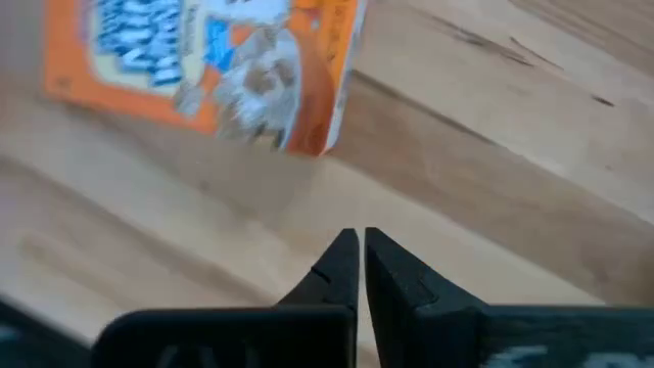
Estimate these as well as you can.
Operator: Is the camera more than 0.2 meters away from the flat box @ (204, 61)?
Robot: No.
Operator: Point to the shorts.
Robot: Shorts not found.
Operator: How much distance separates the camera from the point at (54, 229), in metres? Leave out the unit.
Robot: 0.198
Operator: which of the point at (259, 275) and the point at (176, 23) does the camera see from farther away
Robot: point at (259, 275)
